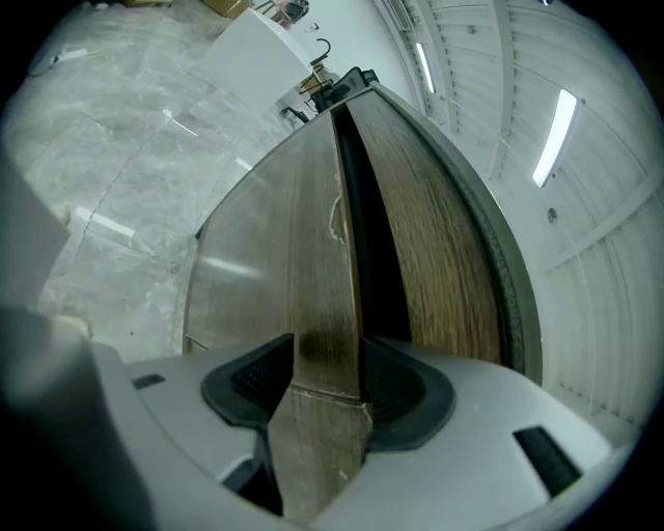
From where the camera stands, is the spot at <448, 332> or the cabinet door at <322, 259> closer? spot at <448, 332>
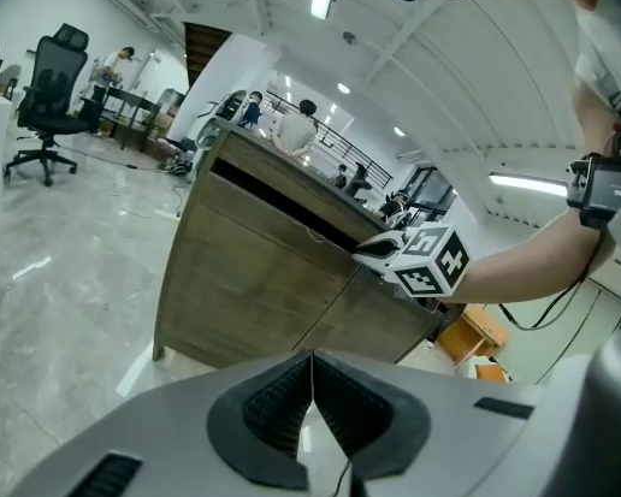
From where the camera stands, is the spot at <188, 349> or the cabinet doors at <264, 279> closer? cabinet doors at <264, 279>
